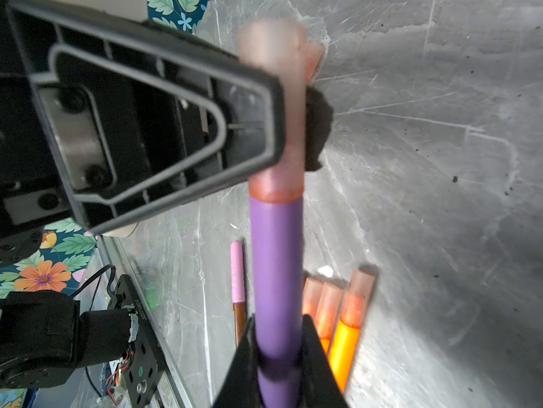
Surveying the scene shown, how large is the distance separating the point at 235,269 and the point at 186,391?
0.147 metres

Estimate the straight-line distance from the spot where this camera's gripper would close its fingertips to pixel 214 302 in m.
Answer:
0.192

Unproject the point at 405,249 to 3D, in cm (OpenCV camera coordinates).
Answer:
(9.3, 2.9, 15.6)

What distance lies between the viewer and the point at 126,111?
74 mm

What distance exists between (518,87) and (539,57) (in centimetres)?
1.9

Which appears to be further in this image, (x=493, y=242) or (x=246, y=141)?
(x=493, y=242)

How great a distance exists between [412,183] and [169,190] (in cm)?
16.4

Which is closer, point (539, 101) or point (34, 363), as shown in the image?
point (539, 101)

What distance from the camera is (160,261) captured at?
0.365 meters

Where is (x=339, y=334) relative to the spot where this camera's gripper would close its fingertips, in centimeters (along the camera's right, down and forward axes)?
(4.6, 3.7, 6.3)

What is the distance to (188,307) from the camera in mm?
295

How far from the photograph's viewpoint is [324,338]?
0.167 m

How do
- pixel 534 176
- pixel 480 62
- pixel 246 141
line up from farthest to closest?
pixel 480 62
pixel 534 176
pixel 246 141

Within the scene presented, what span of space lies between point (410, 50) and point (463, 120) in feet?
0.249

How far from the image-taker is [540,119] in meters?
0.126

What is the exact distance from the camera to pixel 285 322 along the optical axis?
0.066m

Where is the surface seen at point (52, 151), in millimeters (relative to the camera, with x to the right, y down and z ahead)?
(-66, -15, 71)

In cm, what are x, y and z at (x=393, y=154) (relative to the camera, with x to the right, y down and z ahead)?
(9.6, -3.6, 17.4)

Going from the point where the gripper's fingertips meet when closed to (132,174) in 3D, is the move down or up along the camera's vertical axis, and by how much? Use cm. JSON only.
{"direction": "up", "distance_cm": 5.7}

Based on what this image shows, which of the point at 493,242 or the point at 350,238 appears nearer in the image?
the point at 493,242

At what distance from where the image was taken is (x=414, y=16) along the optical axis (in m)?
0.187

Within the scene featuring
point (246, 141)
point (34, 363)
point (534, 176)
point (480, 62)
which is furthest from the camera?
point (34, 363)

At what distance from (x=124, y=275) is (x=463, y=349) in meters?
0.468

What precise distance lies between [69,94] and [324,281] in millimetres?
182

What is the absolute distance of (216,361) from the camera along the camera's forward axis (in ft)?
0.807

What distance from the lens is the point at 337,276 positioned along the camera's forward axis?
0.182 m

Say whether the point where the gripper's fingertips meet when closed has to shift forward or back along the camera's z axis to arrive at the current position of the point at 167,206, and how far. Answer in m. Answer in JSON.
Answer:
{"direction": "back", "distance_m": 0.031}
